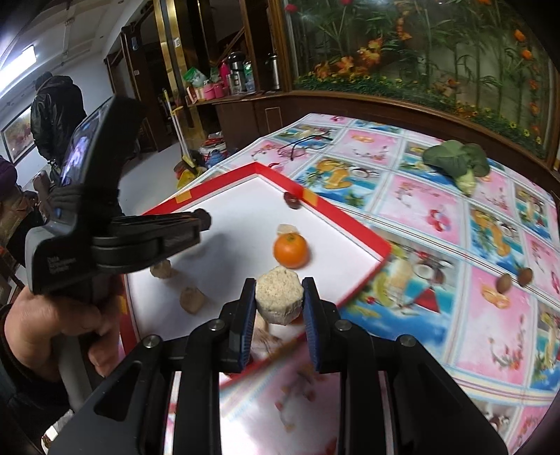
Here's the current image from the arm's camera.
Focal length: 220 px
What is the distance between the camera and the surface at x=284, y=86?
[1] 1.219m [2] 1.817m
[1]
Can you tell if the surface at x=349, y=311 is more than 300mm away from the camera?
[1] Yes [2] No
[2]
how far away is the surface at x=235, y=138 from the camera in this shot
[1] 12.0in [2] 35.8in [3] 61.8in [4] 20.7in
[3]
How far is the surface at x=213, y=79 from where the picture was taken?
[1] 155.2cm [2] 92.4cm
[1]
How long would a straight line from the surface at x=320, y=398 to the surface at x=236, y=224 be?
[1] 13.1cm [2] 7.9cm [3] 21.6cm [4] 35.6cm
[3]
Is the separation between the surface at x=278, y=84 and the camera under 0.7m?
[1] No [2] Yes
[1]
